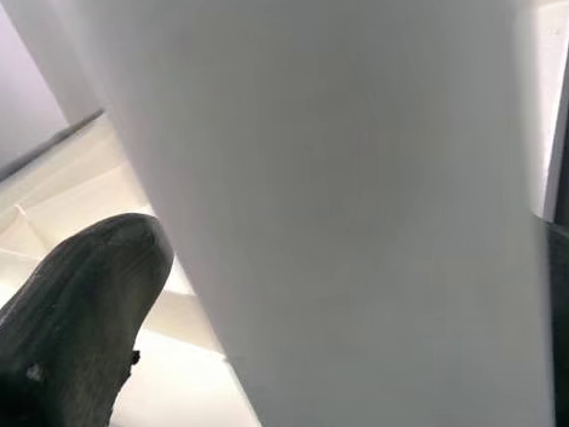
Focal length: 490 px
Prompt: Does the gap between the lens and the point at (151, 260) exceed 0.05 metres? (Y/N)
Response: Y

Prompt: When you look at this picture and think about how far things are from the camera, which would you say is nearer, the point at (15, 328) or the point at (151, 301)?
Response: The point at (15, 328)

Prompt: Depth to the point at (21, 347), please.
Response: 0.061 metres

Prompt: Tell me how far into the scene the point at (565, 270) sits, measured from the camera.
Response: 0.070 metres

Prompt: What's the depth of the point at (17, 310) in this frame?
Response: 0.065 metres

